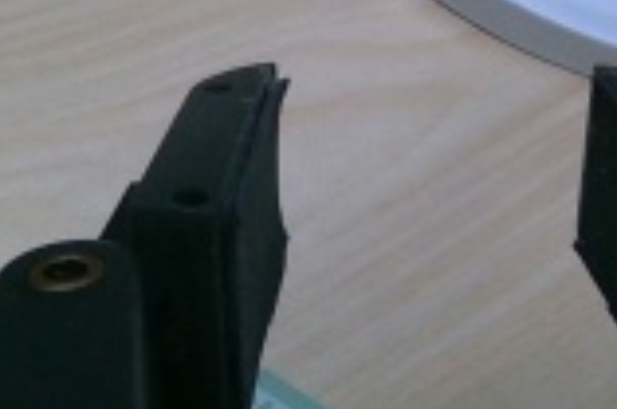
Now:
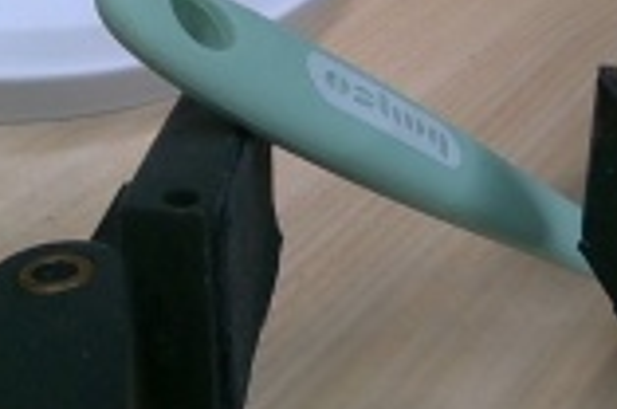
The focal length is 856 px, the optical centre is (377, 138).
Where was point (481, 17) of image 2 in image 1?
out of view
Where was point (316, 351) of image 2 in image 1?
out of view
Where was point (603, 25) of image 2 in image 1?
out of view
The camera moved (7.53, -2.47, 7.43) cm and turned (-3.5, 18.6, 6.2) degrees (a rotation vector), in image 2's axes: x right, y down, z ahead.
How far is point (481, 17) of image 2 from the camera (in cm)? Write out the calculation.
In image 1: out of view, so can't triangulate
Depth by eye ≈ 22.5 cm
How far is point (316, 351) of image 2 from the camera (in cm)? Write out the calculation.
In image 1: out of view, so can't triangulate
Depth by eye ≈ 15.2 cm
